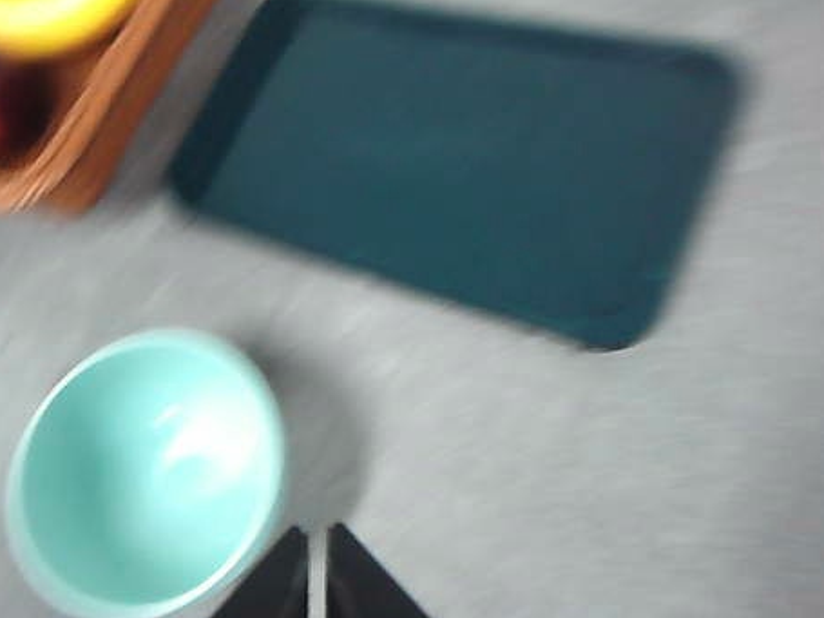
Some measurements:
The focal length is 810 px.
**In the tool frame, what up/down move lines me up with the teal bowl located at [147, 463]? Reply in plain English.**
Go 0.117 meters down.

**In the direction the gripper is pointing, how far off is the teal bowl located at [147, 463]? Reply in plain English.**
Roughly 0.242 meters.

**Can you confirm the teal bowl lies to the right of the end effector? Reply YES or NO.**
NO

